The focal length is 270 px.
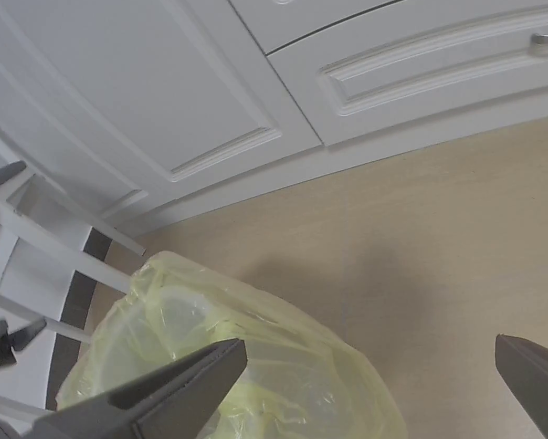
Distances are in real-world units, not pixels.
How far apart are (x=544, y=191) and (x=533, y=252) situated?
0.099 metres

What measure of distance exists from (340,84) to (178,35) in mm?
235

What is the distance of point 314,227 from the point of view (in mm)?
486

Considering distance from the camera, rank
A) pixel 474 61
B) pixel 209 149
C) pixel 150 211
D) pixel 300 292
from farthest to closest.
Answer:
pixel 150 211, pixel 209 149, pixel 300 292, pixel 474 61

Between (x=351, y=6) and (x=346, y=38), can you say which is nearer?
(x=351, y=6)

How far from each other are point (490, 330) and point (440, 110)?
1.055 feet

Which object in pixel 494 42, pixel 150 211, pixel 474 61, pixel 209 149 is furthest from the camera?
pixel 150 211

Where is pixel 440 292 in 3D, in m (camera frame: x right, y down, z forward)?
(0.207, 0.098, 0.296)

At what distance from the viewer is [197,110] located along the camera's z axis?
43.7 cm

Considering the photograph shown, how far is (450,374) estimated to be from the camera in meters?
0.243

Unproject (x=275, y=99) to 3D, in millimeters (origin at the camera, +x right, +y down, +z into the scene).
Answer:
(-5, -178, 394)

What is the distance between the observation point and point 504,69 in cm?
24.8

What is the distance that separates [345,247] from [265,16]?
1.136 ft

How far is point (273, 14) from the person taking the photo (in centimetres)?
28.4

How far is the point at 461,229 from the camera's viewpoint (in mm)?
314

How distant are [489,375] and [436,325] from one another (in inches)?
3.49

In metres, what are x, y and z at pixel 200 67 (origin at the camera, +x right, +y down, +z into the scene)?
(-0.116, -0.212, 0.369)

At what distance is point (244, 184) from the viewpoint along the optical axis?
601 mm

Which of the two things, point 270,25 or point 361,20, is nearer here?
point 361,20

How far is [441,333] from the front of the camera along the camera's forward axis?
27.2 centimetres

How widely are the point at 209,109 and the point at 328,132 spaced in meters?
0.197

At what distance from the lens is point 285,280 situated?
1.525 ft

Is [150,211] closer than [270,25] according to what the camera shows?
No
